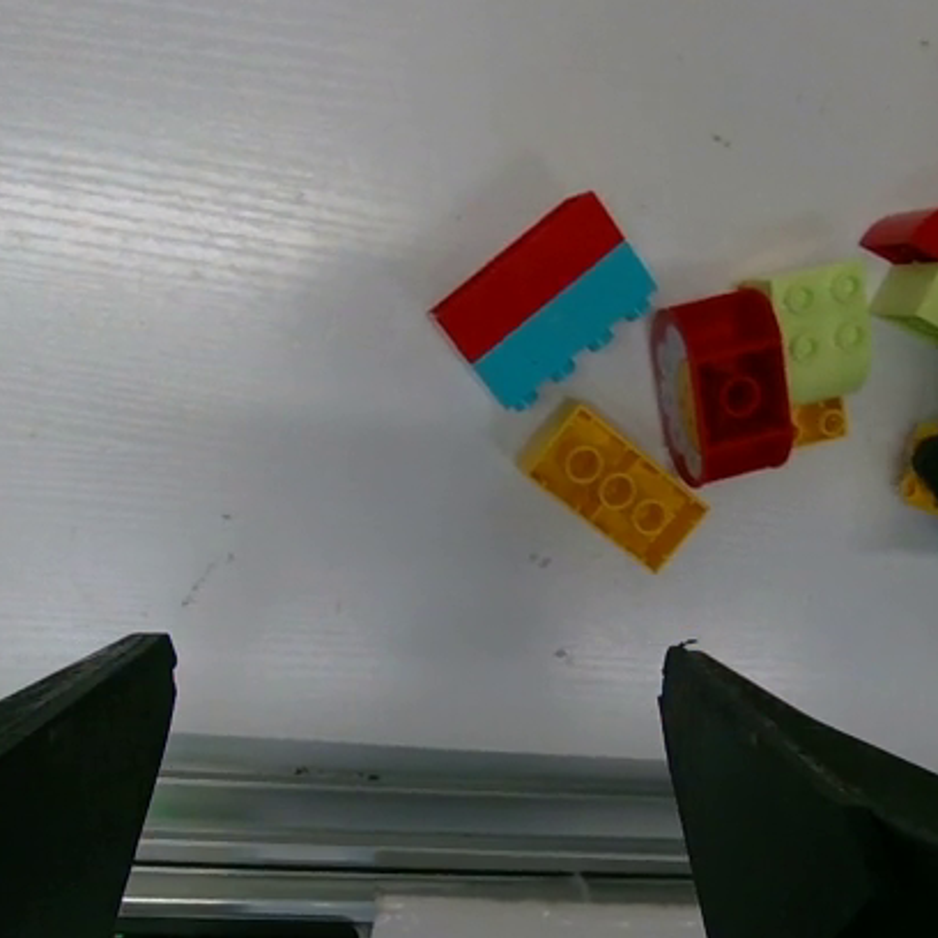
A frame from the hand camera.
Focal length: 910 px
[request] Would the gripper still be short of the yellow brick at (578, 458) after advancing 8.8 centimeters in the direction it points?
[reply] Yes
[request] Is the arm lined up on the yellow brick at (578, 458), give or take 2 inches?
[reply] No
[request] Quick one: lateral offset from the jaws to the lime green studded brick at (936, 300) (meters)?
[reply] Right by 0.170 meters
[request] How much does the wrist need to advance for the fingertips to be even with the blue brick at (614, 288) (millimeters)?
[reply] About 170 millimeters
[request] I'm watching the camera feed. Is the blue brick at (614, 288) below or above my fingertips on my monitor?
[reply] Above
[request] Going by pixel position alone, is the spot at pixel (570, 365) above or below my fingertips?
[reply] Above
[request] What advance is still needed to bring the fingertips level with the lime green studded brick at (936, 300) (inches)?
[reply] About 7.1 inches
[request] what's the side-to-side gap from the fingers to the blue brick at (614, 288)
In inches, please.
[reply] Right by 2.3 inches
